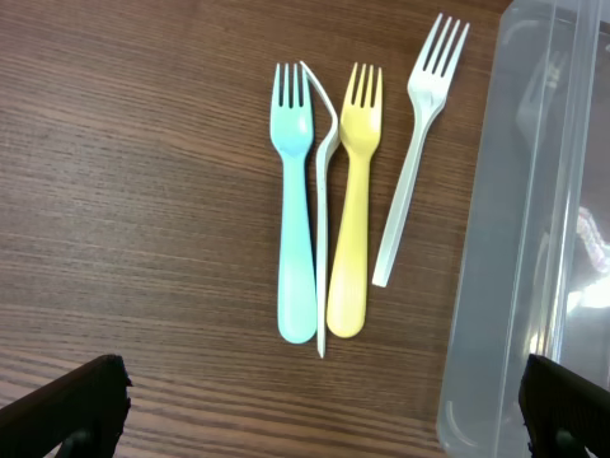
Say the depth of the point at <395, 93>. Answer in mm. A rough figure will do.
Answer:
258 millimetres
What's the camera's distance to the point at <112, 305>? Answer in mm. A rough figure will do.
Answer:
225 millimetres
What's the depth of the point at <135, 190> in this frame? Answer in mm. A rough figure will do.
Answer:
233 millimetres
